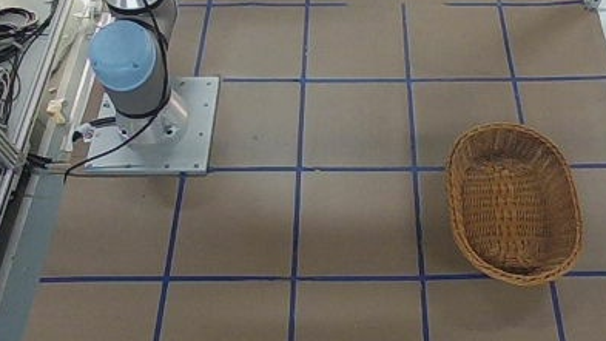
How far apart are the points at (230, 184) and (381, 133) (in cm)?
34.0
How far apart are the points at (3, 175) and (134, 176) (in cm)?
108.0
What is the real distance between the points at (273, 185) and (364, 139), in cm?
22.2
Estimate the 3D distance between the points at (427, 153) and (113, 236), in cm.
65.9
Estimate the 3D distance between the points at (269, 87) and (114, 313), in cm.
58.3
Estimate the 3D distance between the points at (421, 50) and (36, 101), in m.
1.576
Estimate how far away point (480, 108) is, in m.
1.260
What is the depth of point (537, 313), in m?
1.028
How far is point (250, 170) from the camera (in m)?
1.184
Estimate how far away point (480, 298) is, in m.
1.043
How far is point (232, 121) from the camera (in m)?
1.250
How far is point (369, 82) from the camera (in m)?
1.298
